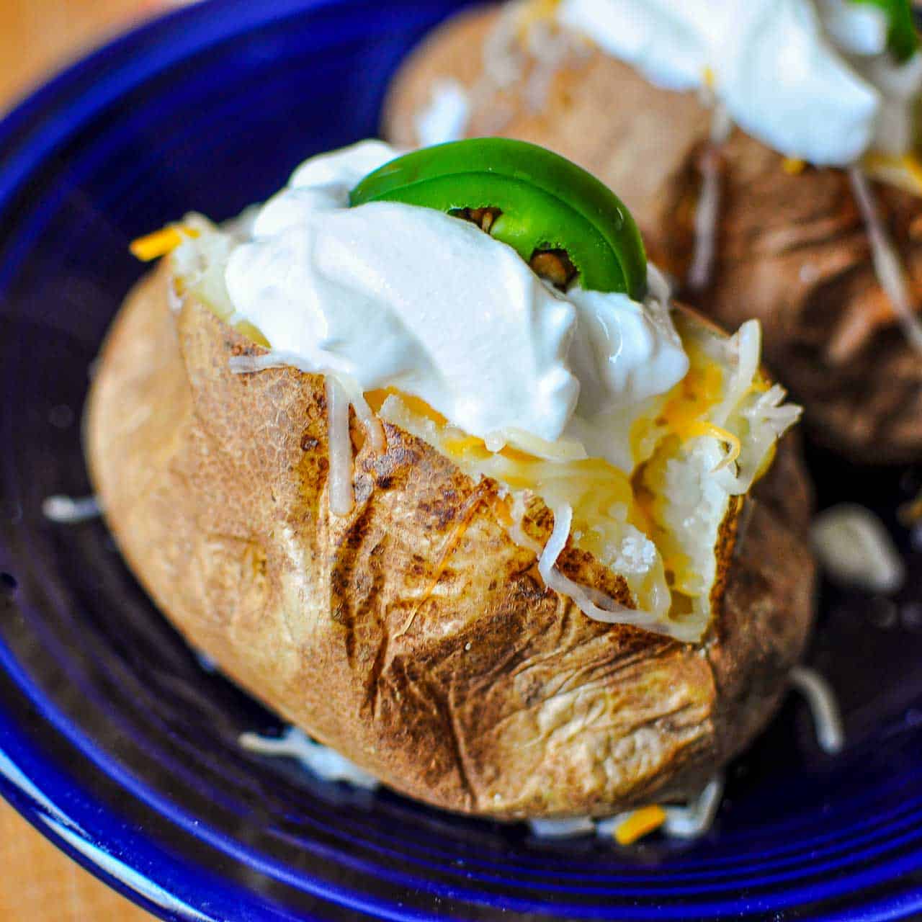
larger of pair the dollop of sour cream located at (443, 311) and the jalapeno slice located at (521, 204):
the dollop of sour cream
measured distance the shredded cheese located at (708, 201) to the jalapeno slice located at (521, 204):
8.0 centimetres
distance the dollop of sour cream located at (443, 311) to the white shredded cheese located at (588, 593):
4.3 centimetres
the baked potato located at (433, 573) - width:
7.9 centimetres
